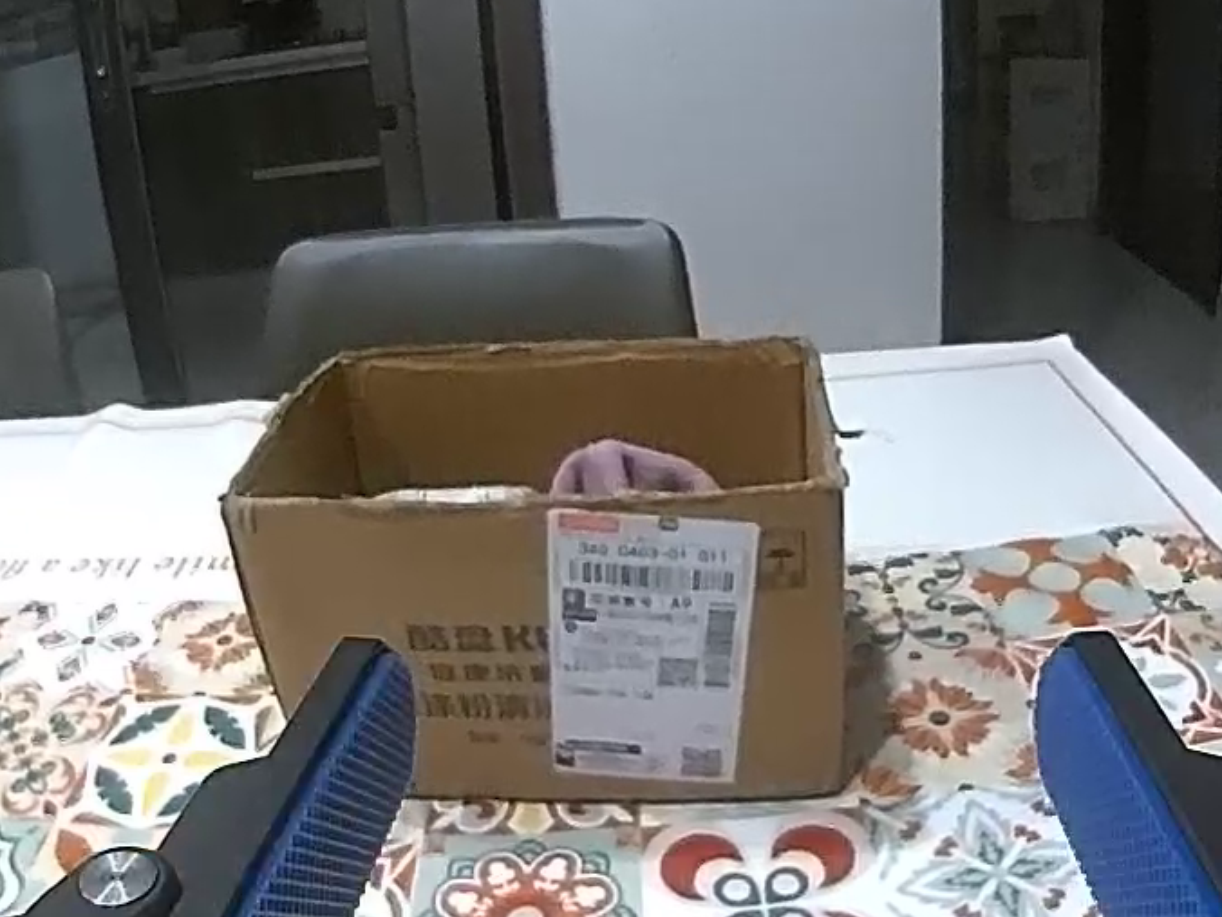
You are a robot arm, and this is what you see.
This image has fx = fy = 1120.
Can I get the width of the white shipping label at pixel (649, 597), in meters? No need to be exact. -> 0.07 m
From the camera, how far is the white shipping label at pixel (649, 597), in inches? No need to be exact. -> 15 in
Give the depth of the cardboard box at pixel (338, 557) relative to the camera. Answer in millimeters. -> 389 mm
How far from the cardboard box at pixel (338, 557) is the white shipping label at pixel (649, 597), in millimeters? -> 116 mm
